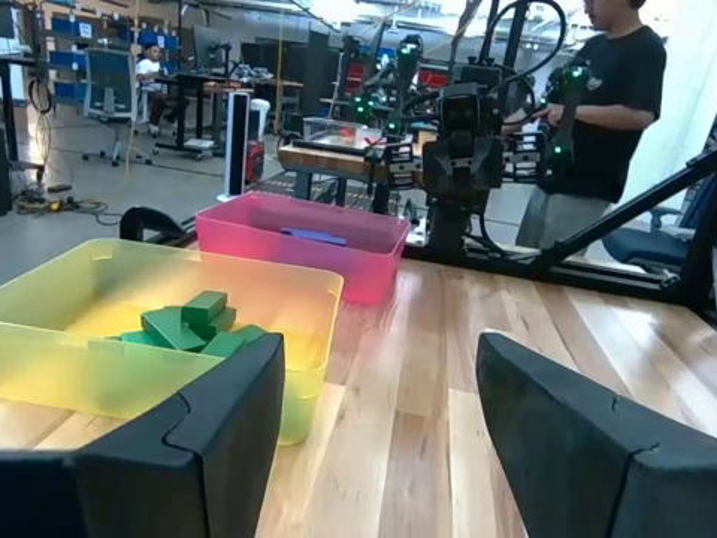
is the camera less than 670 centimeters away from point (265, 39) yes
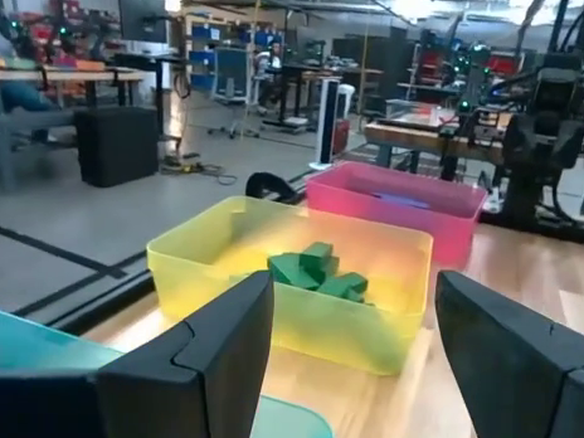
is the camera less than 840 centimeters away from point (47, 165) yes
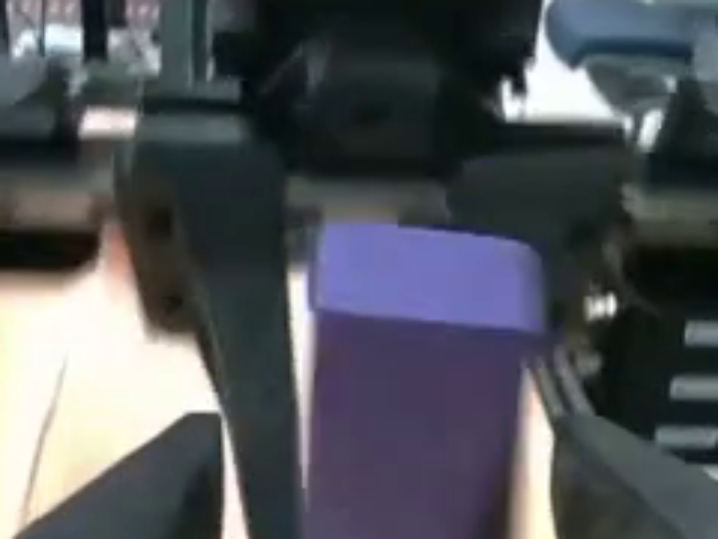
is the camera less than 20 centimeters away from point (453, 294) yes
